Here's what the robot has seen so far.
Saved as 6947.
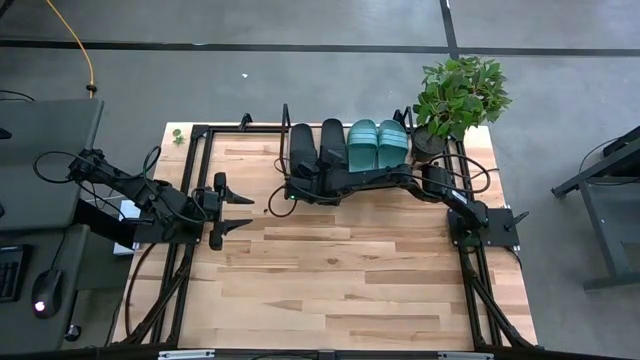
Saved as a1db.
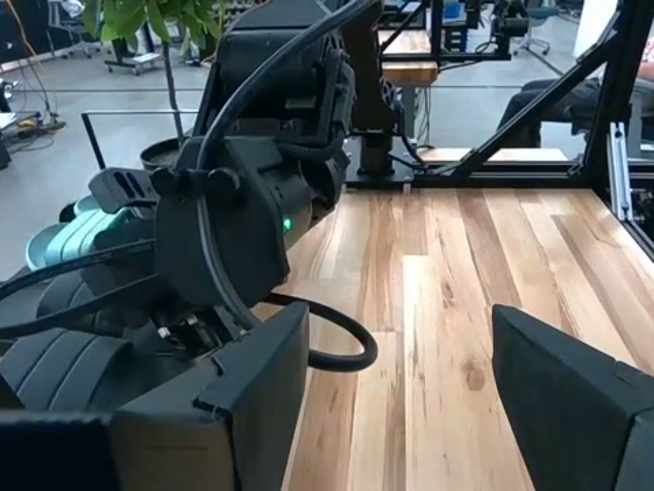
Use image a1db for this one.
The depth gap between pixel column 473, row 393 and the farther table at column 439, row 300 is 11.4 cm.
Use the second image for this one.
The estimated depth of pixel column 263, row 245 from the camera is 22.3 cm.
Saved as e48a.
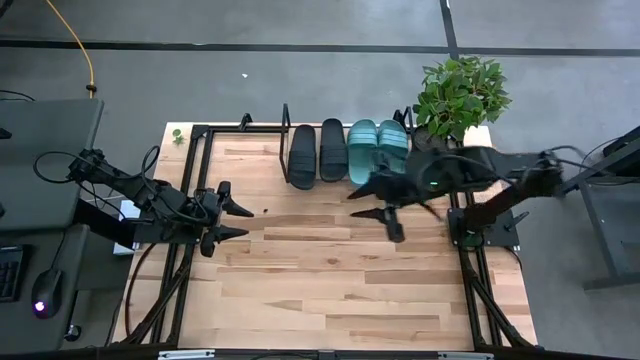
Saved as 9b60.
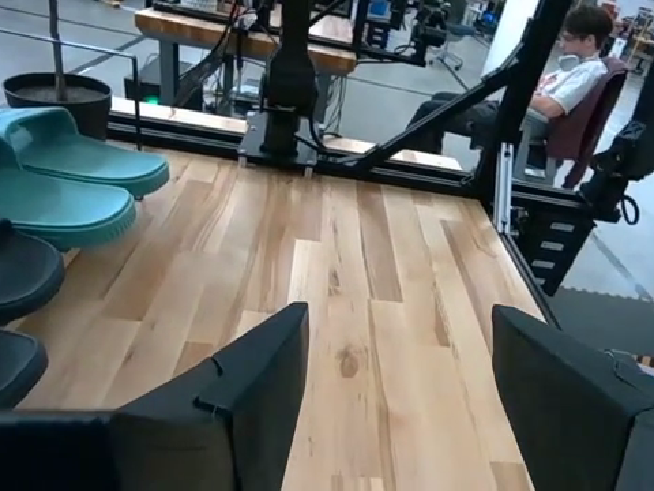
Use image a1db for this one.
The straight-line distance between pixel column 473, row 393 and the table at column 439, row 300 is 13.6 cm.
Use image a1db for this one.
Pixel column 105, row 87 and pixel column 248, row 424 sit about 613.4 cm from each other.
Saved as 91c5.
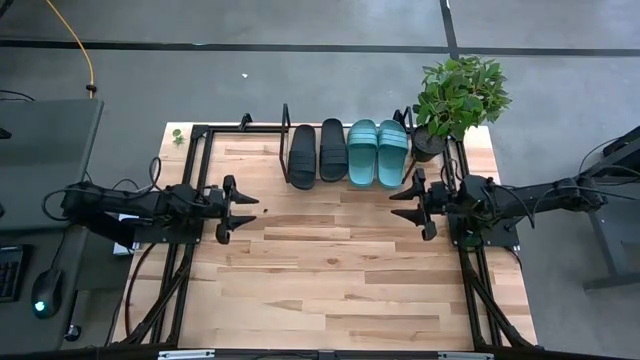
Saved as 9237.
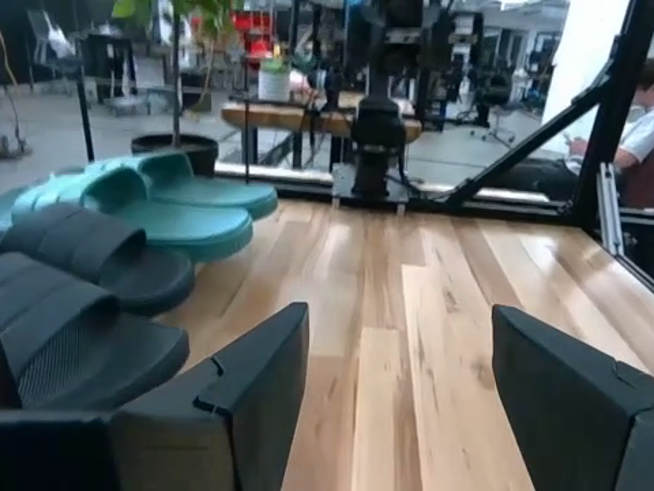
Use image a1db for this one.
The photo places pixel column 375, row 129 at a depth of 74.4 cm.
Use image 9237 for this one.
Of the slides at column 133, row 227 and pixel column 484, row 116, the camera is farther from pixel column 484, row 116.
